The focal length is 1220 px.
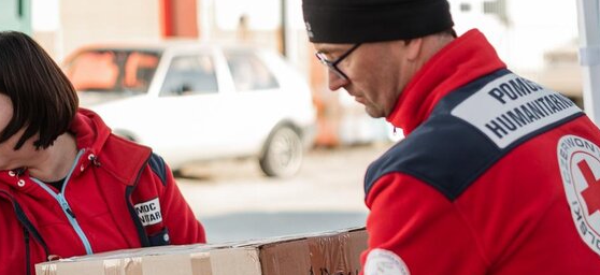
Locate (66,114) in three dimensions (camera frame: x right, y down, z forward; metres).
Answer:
(-0.49, -0.05, 2.55)

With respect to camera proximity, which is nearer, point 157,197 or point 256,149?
point 157,197

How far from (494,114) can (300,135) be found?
12.8m

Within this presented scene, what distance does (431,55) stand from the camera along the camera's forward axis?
1.90m

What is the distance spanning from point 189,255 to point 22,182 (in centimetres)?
46

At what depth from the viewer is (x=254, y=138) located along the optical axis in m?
13.9

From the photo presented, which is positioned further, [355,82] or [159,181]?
[159,181]

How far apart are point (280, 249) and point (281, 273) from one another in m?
0.04

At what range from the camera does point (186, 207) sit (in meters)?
2.76

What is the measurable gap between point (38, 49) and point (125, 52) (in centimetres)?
1058

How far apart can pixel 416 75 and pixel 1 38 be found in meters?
1.01

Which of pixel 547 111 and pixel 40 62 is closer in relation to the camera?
pixel 547 111

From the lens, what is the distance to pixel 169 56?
13.0m

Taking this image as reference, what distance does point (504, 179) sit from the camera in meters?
1.69

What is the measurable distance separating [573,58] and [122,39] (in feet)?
29.9

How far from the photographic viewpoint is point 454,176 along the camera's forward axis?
1681mm

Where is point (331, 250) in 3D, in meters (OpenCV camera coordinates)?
(0.06, 0.21, 2.28)

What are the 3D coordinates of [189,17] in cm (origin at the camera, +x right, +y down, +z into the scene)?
(-155, -168, 1730)

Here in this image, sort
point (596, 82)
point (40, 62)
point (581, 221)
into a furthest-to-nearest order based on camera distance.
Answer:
1. point (596, 82)
2. point (40, 62)
3. point (581, 221)

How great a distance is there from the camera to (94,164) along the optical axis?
256 centimetres

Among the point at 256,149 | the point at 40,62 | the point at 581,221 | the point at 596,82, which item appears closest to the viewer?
the point at 581,221

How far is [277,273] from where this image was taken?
2.15 m

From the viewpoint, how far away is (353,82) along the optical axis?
197 centimetres
